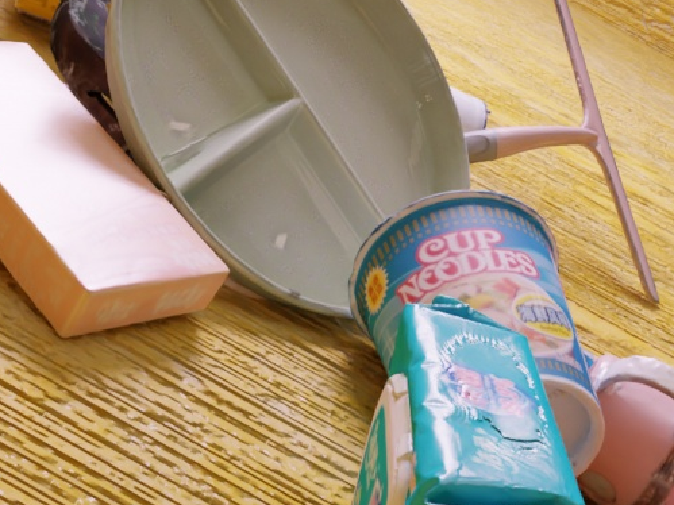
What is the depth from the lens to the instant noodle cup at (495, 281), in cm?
52.3
